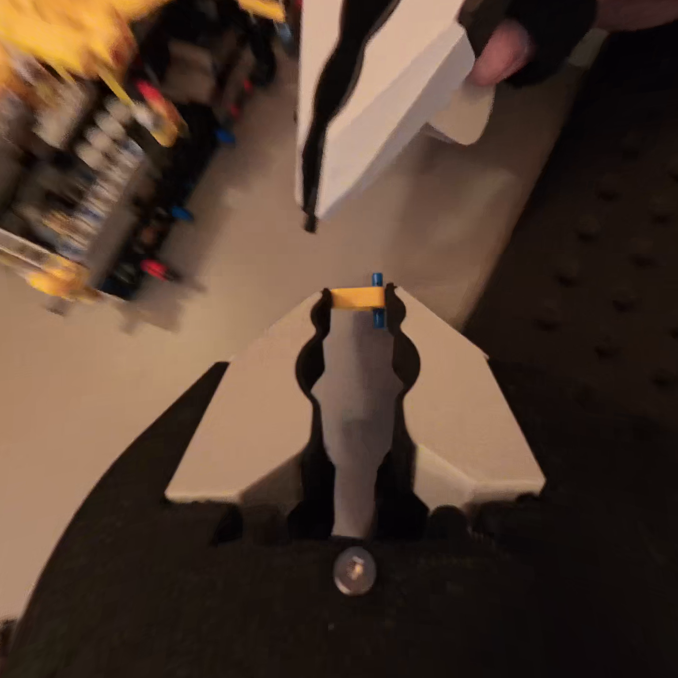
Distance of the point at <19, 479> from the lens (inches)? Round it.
about 7 inches
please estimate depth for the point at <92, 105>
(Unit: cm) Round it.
about 16 centimeters
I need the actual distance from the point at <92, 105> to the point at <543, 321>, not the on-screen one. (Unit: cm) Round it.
about 22 centimeters
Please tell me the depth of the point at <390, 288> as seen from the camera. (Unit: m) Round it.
about 0.13 meters
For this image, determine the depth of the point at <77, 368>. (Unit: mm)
about 188 millimeters
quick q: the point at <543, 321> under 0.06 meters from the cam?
no
